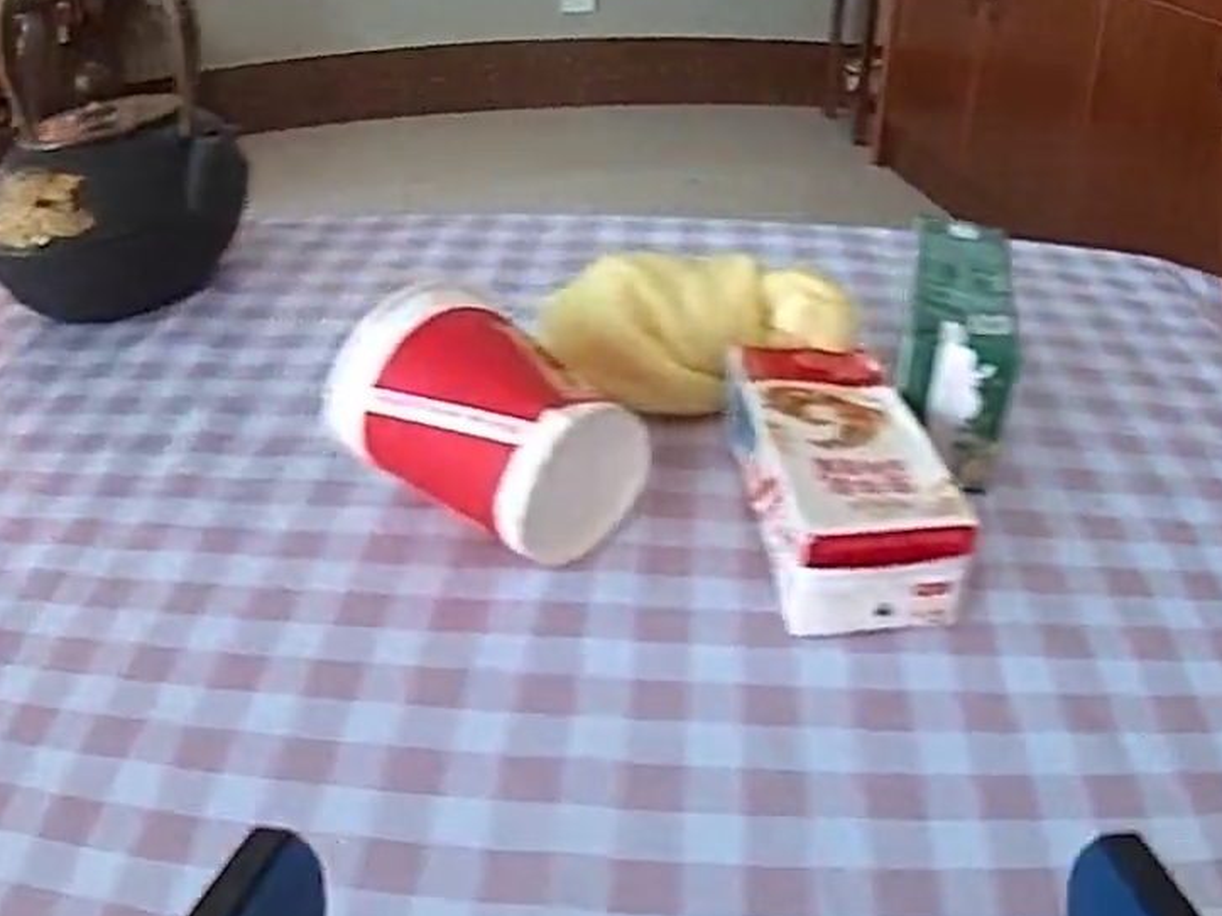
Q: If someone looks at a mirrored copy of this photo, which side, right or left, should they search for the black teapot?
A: right
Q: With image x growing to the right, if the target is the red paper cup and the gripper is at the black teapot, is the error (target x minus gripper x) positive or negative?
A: positive
